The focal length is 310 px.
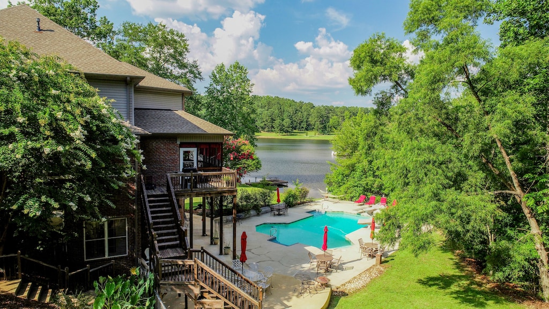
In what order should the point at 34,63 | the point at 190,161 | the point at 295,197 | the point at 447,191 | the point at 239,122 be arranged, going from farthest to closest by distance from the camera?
the point at 239,122 → the point at 295,197 → the point at 190,161 → the point at 447,191 → the point at 34,63

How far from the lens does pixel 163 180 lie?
14.1m

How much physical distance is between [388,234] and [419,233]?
1534 mm

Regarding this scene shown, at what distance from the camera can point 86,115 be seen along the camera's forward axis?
7.71m

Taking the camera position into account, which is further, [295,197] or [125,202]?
[295,197]

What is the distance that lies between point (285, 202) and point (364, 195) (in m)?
7.46

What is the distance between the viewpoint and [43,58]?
26.6ft

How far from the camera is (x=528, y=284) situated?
1180 cm

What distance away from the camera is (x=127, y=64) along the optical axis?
13891mm

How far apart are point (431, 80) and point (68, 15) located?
29637 millimetres

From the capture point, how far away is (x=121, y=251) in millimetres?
11172

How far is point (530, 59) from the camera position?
32.0 ft

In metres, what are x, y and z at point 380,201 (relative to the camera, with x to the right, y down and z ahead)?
(9.34, 4.14, 27.75)

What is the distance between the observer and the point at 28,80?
24.2 ft

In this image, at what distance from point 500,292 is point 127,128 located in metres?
14.7

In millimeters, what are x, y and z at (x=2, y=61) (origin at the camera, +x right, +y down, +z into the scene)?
(-6138, -2090, 7113)

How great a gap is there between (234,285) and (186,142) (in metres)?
7.67

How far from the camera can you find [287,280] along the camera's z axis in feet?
41.4

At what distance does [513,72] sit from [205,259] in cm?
1261

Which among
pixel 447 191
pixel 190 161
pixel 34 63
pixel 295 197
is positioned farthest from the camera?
pixel 295 197

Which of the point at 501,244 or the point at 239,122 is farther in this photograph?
the point at 239,122

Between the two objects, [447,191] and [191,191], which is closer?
[447,191]

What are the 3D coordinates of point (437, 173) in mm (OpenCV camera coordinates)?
(5605, 635, 10805)
